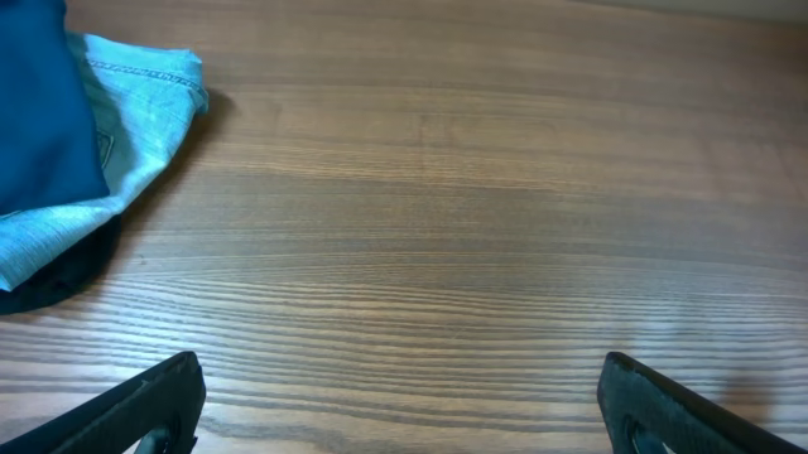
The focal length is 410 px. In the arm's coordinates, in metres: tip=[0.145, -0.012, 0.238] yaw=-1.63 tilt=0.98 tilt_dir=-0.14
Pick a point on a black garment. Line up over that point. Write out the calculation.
Black garment: pixel (51, 284)
Going straight down, the gripper lands at: (363, 435)
Offset right in the picture ≈ -0.257 m
Offset up in the picture ≈ 0.103 m
Picture right, in the arm's axes = (cos(yaw), sin(yaw)) = (cos(-1.63), sin(-1.63)) = (-0.059, -0.998)
Picture up, in the arm's axes = (-sin(yaw), cos(yaw)) = (0.998, -0.059)
Move = offset right · picture right + offset up · picture up = -0.257 · (-0.059, -0.998) + 0.103 · (0.998, -0.059) = (0.118, 0.250) m
Target = tip + move = (0.145, -0.012) + (0.118, 0.250) = (0.263, 0.238) m
Length of the move = √(0.118² + 0.250²) = 0.276 m
Lined up before moving (within 0.02 m)? 0.276 ≥ 0.02, so no
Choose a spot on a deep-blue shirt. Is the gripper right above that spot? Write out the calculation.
Deep-blue shirt: pixel (38, 115)
Going straight down, the gripper lands at: (363, 435)
Offset right in the picture ≈ -0.274 m
Offset up in the picture ≈ 0.219 m
Picture right, in the arm's axes = (cos(yaw), sin(yaw)) = (cos(-1.63), sin(-1.63)) = (-0.059, -0.998)
Picture up, in the arm's axes = (-sin(yaw), cos(yaw)) = (0.998, -0.059)
Move = offset right · picture right + offset up · picture up = -0.274 · (-0.059, -0.998) + 0.219 · (0.998, -0.059) = (0.235, 0.261) m
Target = tip + move = (0.145, -0.012) + (0.235, 0.261) = (0.380, 0.249) m
Length of the move = √(0.235² + 0.261²) = 0.351 m
Lined up (within 0.02 m)? 0.351 ≥ 0.02, so no
